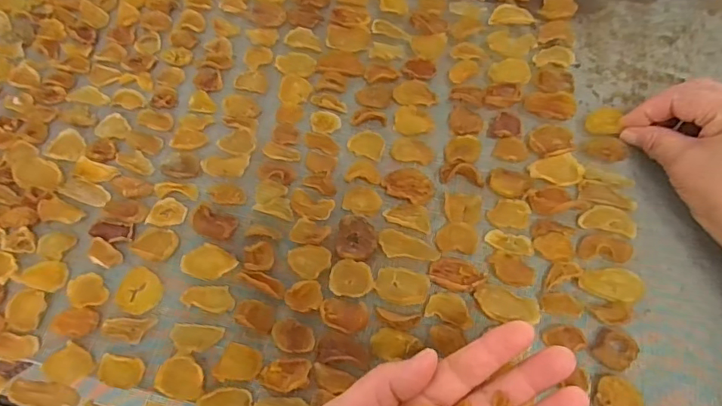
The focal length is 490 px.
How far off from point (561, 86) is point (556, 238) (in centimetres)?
13.0

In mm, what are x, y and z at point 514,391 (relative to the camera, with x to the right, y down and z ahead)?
(74, 91, 238)

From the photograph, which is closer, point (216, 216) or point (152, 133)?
point (216, 216)

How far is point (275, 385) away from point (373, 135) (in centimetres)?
19.8

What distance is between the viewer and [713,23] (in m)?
0.431

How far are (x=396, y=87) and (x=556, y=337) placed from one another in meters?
0.225

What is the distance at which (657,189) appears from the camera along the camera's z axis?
14.17 inches

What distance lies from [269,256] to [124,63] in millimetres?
237

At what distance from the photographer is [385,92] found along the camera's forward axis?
1.337 feet

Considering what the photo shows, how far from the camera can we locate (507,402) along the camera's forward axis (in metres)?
0.236

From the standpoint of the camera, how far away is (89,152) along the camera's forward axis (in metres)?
0.395

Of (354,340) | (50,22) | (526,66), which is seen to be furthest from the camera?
(50,22)

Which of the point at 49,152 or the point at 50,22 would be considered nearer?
the point at 49,152

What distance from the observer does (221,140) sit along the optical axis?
39.5 cm

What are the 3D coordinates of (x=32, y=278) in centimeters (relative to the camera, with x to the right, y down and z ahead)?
(-22.8, 5.3, 34.4)

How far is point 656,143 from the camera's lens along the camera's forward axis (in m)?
0.342

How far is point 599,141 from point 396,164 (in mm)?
153

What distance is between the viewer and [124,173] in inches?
15.17

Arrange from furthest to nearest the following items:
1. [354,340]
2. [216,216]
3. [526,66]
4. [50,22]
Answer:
1. [50,22]
2. [526,66]
3. [216,216]
4. [354,340]

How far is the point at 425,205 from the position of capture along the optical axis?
36.0 cm

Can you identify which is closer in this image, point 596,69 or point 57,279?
point 57,279

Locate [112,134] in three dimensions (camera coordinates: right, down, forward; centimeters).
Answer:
(-20.2, -5.6, 40.2)

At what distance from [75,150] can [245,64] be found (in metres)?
0.155
